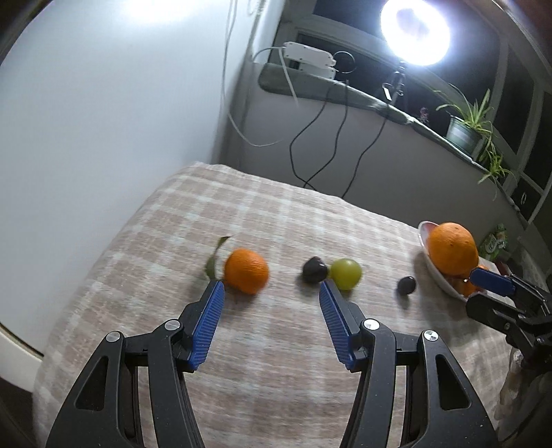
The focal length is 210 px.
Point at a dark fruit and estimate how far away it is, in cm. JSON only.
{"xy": [315, 270], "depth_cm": 19.1}
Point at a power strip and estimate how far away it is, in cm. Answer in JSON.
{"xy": [308, 58], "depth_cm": 41.1}
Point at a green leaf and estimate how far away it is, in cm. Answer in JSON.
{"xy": [212, 265], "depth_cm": 17.0}
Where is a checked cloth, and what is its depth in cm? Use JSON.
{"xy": [276, 344], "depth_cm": 14.1}
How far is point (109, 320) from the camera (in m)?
0.115
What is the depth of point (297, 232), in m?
0.247
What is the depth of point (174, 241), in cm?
19.2
